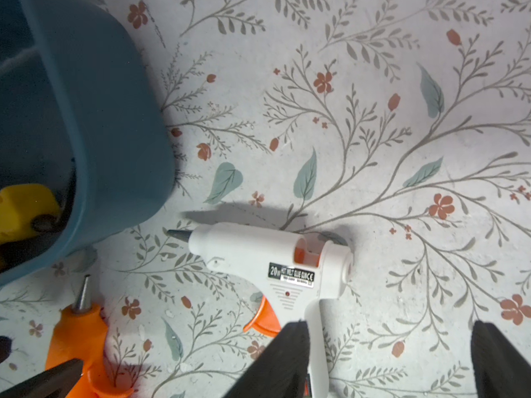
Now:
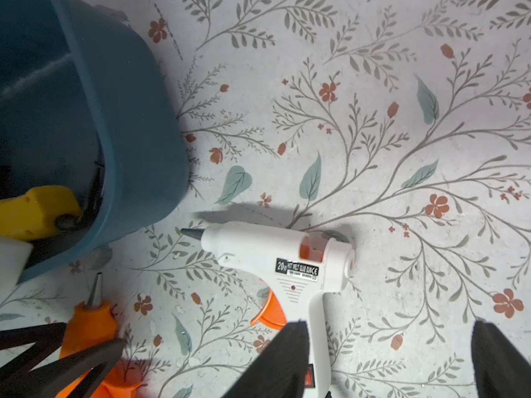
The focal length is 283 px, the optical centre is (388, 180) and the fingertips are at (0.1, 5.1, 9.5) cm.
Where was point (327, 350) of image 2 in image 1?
[324, 357]
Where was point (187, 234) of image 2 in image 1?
[174, 236]
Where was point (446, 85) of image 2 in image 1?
[452, 75]
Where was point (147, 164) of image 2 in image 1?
[126, 162]
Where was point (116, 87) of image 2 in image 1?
[89, 77]
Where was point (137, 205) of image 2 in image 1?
[118, 205]
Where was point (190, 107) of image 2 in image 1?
[175, 99]
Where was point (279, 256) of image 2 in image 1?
[271, 261]
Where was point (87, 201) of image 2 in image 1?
[65, 201]
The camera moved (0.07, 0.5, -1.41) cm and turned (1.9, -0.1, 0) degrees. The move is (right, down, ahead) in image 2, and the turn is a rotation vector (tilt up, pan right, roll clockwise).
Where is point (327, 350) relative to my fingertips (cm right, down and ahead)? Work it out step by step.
Same point in image 1: (324, 357)
Lens distortion: small
Without the rotation = (324, 357) rotated by (-1.9, 0.1, 0) degrees = (323, 370)
Parallax in y = 370 - 350 = 20 px
Pixels from centre = 370 - 180 = 190 px
Depth = (focal length · move down - pixels from centre · move ahead) / parallax = (283 · 0.5 - 190 · (-1.41)) / 20 = (141.5 - (-267.9)) / 20 = 409.4 / 20 = 20.5 cm
Right of the camera ≈ -4.5 cm
Down from the camera ≈ 11.6 cm
Offset = (right, down, depth) - fingertips = (-4.5, 11.6, 20.5) - (0.1, 5.1, 9.5) = (-4.6, 6.5, 11.0) cm
Would the fingertips close on that exact spot? no
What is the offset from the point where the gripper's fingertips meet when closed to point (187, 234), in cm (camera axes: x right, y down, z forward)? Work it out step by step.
Same point in image 1: (174, 236)
Lens distortion: small
Without the rotation = (174, 236) rotated by (-1.9, 0.1, 0) degrees = (173, 246)
Parallax in x = 173 - 187 = -14 px
Pixels from centre = 173 - 388 = -215 px
Depth = (focal length · move right - pixels from centre · move ahead) / parallax = (283 · 0.07 - (-215) · (-1.41)) / (-14) = (19.81 - 303.15) / (-14) = -283.34 / (-14) = 20.2 cm
Right of the camera ≈ -14.5 cm
Down from the camera ≈ 3.7 cm
Offset = (right, down, depth) - fingertips = (-14.5, 3.7, 20.2) - (0.1, 5.1, 9.5) = (-14.6, -1.4, 10.7) cm
Would the fingertips close on that exact spot? no
